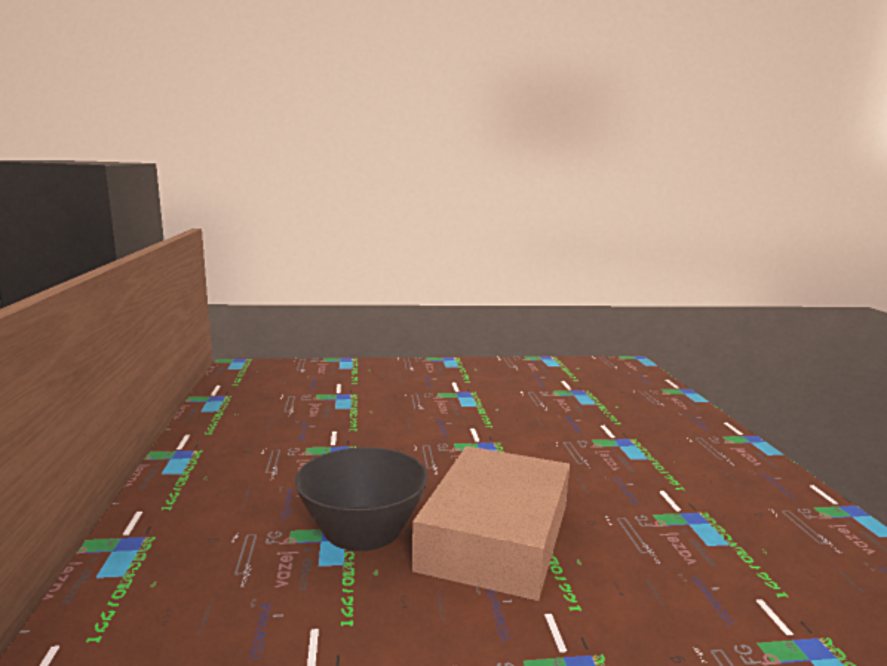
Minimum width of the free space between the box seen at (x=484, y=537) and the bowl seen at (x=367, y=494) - 0.01m
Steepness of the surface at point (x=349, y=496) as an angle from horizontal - 63°
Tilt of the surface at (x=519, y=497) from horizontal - 0°
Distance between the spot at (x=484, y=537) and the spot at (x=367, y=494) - 0.23m
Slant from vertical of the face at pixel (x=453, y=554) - 0°
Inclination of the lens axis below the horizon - 15°
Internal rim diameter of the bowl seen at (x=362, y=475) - 0.16m
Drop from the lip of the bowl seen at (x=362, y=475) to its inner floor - 0.07m
